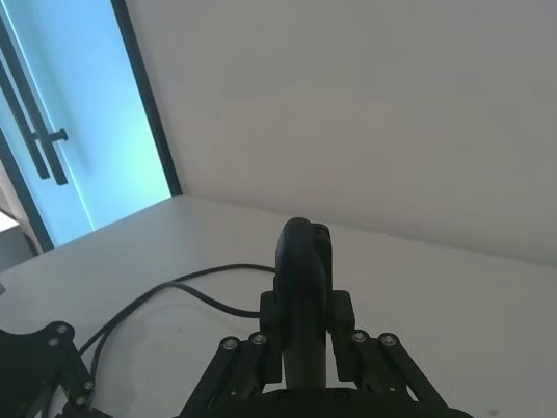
Operator: Find the distance between pixel 57,208 and the camera. Answer in cm. Digits only.
Robot: 158.2
Operator: Which is further into the scene, pixel 308,273 or pixel 253,68?
Robot: pixel 253,68
Operator: Could you estimate how far pixel 271,70 is from the camera, in cm? Digits only.
Robot: 54.9
